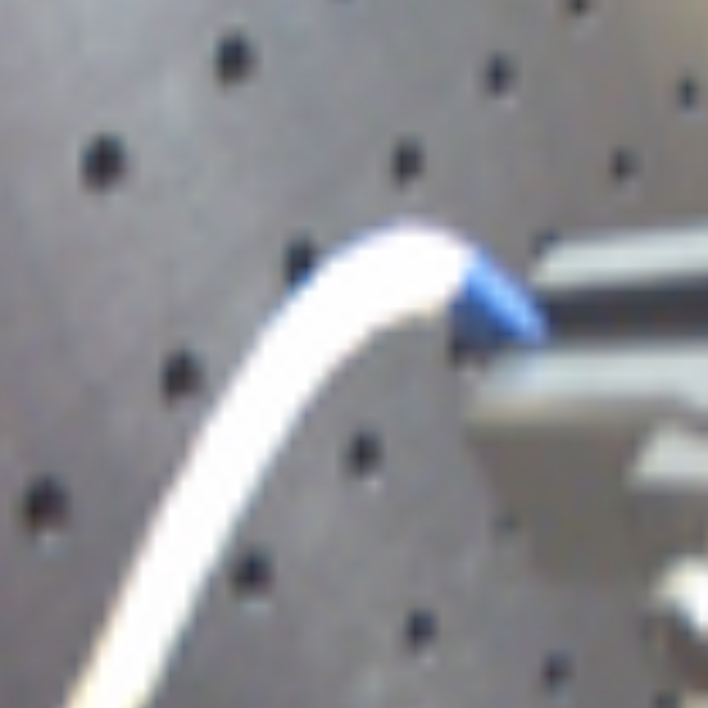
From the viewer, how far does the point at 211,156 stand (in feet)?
0.646

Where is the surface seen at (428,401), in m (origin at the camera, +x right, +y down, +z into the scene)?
(0.012, 0.006, 0.225)

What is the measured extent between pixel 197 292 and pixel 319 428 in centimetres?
2.6

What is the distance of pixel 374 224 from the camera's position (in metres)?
0.218

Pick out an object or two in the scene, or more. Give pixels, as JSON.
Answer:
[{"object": "cable", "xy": [156, 605]}]

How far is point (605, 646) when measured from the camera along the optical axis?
25.7 cm

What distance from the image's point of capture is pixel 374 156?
0.218m

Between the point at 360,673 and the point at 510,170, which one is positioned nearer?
the point at 360,673

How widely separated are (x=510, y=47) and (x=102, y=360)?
0.089 meters

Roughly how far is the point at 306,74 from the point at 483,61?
0.126 ft

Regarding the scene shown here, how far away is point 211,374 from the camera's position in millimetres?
198

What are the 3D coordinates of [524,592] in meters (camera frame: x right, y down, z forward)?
(0.029, 0.030, 0.241)

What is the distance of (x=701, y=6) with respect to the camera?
278 millimetres

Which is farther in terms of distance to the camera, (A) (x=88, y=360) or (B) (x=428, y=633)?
(B) (x=428, y=633)

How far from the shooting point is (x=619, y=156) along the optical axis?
26.4 cm

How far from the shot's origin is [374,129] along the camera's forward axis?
0.218 meters

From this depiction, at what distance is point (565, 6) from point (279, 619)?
0.341 feet
